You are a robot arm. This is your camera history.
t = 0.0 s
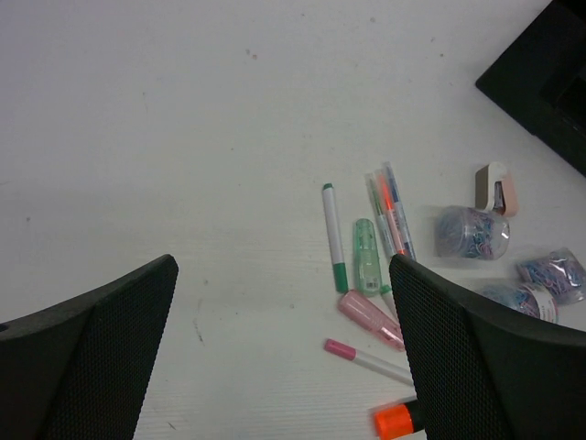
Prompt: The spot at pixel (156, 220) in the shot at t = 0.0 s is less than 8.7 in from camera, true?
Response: No

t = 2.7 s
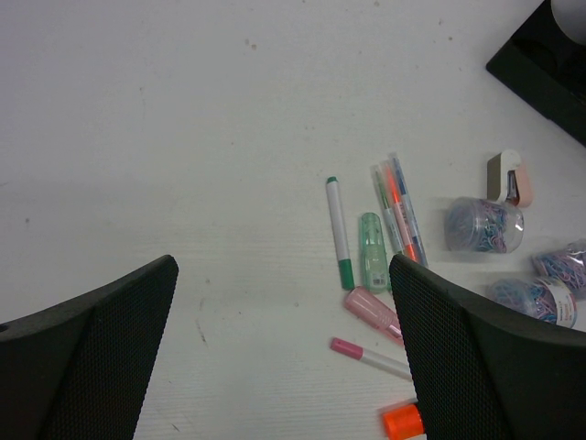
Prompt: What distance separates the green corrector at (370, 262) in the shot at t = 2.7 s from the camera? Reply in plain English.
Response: The green corrector at (370, 262) in the shot at t = 2.7 s has a depth from the camera of 14.5 in.

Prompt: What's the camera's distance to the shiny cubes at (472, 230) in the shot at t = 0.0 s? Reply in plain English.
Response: The camera's distance to the shiny cubes at (472, 230) in the shot at t = 0.0 s comes out to 14.6 in.

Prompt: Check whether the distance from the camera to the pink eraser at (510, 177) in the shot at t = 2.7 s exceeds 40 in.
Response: No

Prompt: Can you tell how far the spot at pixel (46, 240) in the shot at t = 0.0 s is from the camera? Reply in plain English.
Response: The photo places the spot at pixel (46, 240) in the shot at t = 0.0 s at a depth of 14.1 in.

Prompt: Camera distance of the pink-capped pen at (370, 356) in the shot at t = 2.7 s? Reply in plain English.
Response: In camera coordinates, the pink-capped pen at (370, 356) in the shot at t = 2.7 s has a depth of 13.8 in.

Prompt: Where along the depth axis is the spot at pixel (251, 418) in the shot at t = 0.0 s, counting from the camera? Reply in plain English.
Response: By my estimate, the spot at pixel (251, 418) in the shot at t = 0.0 s is 13.4 in from the camera.

